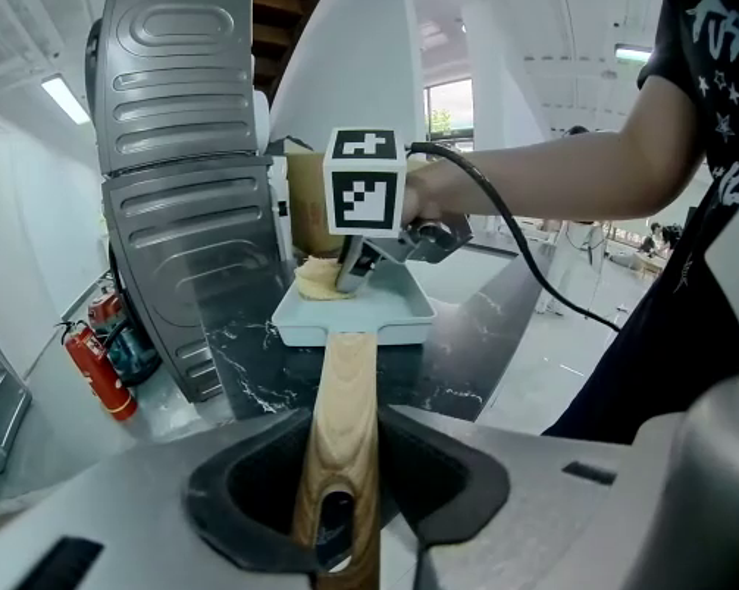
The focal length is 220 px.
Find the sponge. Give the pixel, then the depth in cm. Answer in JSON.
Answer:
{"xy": [316, 279], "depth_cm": 30.3}

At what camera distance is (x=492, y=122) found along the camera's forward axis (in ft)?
4.014

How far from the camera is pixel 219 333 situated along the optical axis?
23.6 centimetres

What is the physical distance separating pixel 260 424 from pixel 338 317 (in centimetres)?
19.3

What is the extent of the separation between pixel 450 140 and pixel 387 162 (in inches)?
158.73

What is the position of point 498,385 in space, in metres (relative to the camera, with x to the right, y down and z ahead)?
(0.116, 0.078, 0.178)

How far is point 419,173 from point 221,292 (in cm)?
36.5

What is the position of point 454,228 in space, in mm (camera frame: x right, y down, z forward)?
(94, -73, 234)

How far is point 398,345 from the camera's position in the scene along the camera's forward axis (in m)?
0.225

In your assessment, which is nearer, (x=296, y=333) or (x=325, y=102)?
(x=296, y=333)

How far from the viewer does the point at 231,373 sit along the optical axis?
180mm

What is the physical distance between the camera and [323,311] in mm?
281

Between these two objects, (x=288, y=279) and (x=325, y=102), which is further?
(x=325, y=102)

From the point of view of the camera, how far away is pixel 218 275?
24.46 inches

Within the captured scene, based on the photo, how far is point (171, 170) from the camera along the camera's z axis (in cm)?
42.0

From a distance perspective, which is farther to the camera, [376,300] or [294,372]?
[376,300]

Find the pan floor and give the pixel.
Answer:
(365, 314)

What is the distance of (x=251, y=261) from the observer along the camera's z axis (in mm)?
696

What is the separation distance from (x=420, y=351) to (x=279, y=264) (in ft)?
1.285
